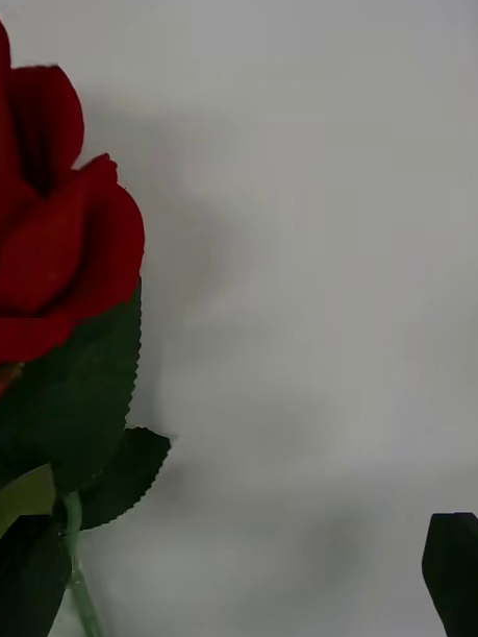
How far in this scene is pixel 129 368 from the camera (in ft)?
0.40

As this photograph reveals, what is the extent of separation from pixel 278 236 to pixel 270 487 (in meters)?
0.08

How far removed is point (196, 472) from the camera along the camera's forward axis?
134 millimetres

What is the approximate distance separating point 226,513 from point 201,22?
0.15m

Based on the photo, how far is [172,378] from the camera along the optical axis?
129 mm

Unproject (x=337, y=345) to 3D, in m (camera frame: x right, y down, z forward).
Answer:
(0.030, 0.008, 0.126)

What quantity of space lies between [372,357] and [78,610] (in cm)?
13.5

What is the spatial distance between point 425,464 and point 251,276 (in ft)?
0.27

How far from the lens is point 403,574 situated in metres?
0.14

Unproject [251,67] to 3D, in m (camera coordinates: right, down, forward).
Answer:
(0.003, -0.070, 0.114)

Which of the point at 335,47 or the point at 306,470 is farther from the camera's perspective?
the point at 306,470

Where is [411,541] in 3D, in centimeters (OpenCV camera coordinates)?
(5.8, 7.5, 13.6)

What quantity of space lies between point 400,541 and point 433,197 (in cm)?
11.1

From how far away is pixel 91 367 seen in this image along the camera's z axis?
0.379 feet

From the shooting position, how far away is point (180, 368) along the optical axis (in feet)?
0.42

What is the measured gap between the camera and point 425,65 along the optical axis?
0.11m

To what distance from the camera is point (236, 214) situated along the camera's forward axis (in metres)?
0.12

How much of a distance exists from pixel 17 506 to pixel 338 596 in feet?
0.36

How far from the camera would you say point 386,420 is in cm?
12.9
